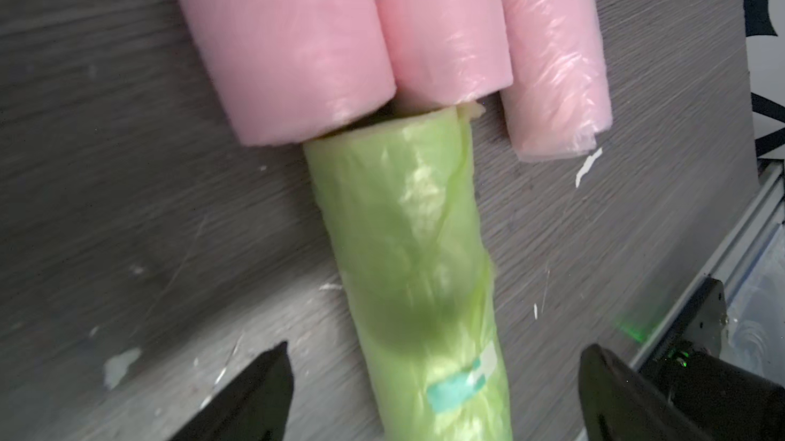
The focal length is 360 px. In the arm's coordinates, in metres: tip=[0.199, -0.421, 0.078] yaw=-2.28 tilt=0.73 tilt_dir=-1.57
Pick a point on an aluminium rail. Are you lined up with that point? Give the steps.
Aluminium rail: at (729, 260)
Where the gripper would land, going straight down: (388, 337)
Gap right in the picture: about 0.405 m
Gap up in the picture: about -0.042 m, ignoring height (the point only appears above the landing spot because of the viewpoint)
Picture right, in the arm's axes = (cos(yaw), sin(yaw)) = (cos(-2.28), sin(-2.28)) = (-0.651, -0.759)
Picture up, in the arm's axes = (-sin(yaw), cos(yaw)) = (0.759, -0.651)
Move = gap right * picture right + gap up * picture up = 0.405 * (-0.651, -0.759) + (-0.042) * (0.759, -0.651) = (-0.296, -0.280) m
New position = tip + move = (0.199, -0.421) + (-0.296, -0.280) = (-0.097, -0.701) m
Distance to move = sqrt((-0.296)^2 + (-0.280)^2) = 0.407 m
Lined up (within 0.02 m)? 0.407 >= 0.02, so no
